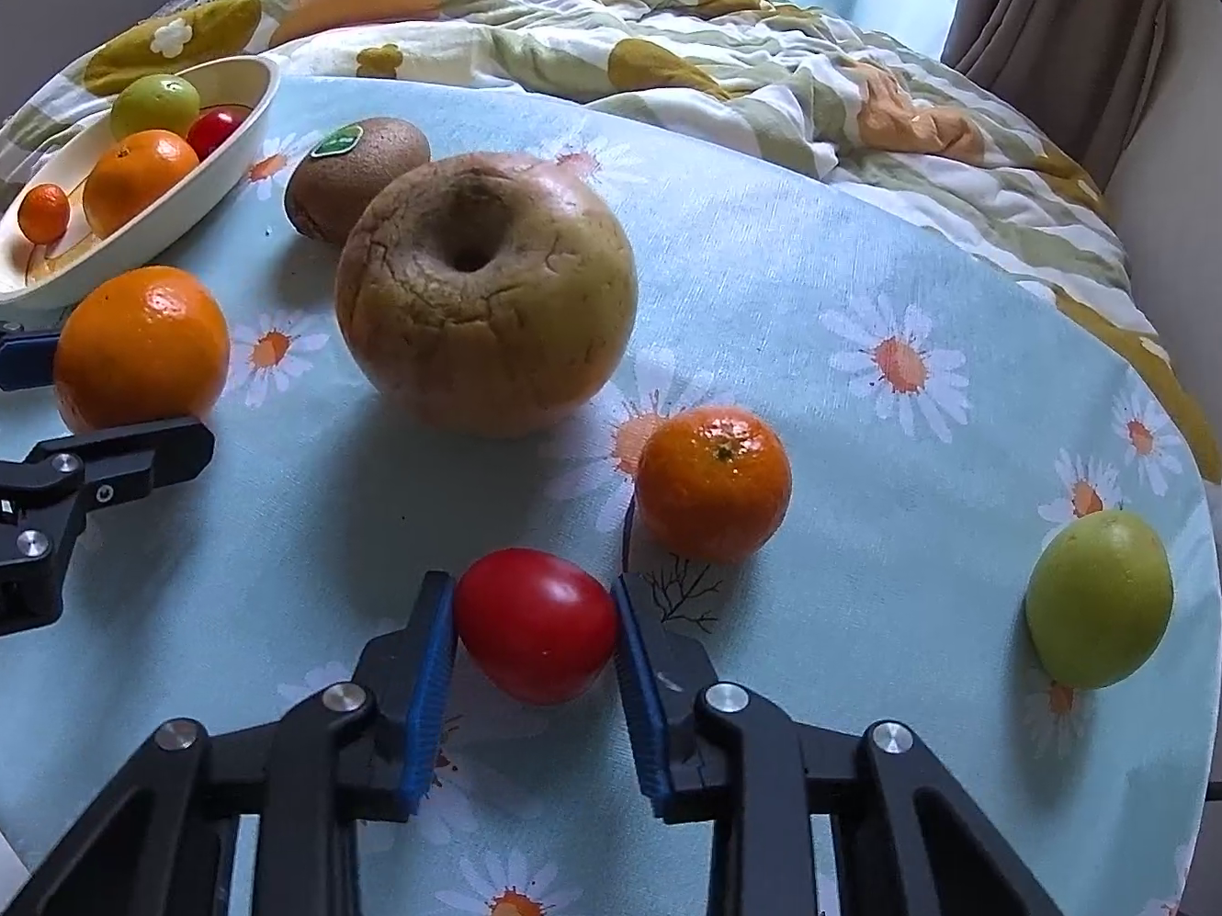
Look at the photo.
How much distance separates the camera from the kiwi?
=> 6.8 inches
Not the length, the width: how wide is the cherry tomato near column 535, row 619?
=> 1.3 inches
